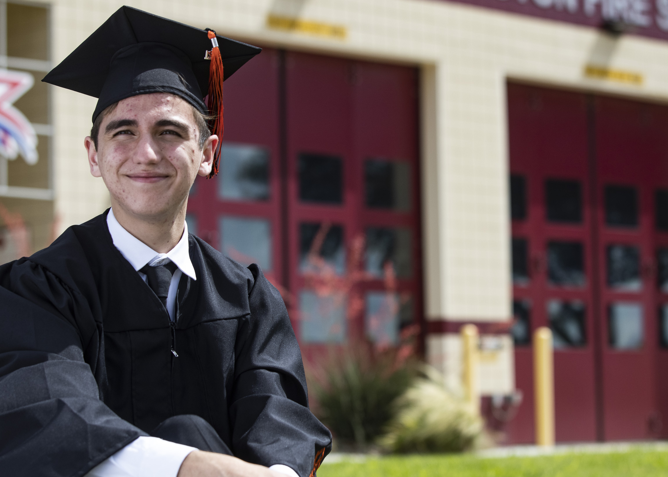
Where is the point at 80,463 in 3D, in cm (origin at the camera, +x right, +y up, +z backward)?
(-50, -44, -212)

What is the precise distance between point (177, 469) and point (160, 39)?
1.08 m

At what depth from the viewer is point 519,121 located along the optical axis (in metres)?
12.0

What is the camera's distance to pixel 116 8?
9.75 meters

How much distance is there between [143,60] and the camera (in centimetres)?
259

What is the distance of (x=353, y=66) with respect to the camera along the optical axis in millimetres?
11088

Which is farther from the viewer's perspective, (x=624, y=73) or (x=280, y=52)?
(x=624, y=73)

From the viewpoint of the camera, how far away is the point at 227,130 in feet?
33.2

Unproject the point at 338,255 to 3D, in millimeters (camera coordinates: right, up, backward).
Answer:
(42, -176, -10866)

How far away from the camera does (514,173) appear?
38.9 feet

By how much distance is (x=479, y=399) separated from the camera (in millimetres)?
10996

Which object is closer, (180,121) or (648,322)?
(180,121)

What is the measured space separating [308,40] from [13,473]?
28.8ft

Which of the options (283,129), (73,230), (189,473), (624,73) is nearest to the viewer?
(189,473)

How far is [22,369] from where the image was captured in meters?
2.24

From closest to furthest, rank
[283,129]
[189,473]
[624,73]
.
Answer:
[189,473] → [283,129] → [624,73]

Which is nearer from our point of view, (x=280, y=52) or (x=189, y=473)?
(x=189, y=473)

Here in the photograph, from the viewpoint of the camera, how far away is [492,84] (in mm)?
11627

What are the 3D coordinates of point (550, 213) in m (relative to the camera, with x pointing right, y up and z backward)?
(2.42, 0.28, -12.04)

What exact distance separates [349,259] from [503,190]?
74.5 inches

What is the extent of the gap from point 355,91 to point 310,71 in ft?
1.83

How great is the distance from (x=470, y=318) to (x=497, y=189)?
4.67 ft

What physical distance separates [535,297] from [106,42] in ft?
31.7
